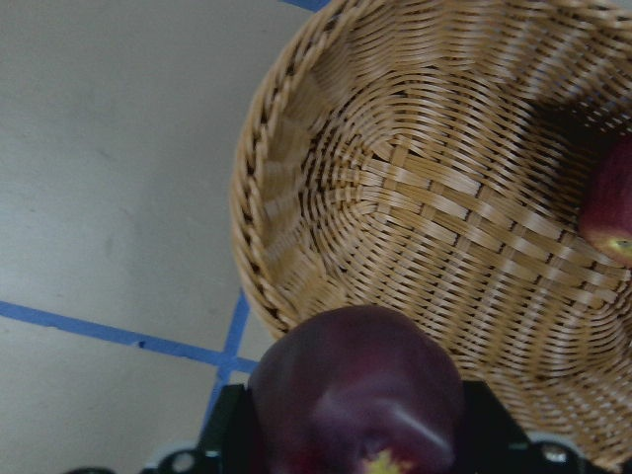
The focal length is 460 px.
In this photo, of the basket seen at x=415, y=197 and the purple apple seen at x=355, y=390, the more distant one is the basket.
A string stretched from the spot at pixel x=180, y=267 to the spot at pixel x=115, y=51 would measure fourteen centimetres.
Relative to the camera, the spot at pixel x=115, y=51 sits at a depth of twenty-eight centimetres.
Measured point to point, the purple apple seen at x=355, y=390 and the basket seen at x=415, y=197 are twenty centimetres apart.
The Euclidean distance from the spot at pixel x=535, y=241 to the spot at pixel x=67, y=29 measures thirty-two centimetres.
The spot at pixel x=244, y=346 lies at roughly thirty-one centimetres from the camera.
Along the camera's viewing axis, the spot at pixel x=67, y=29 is twenty-seven centimetres out.
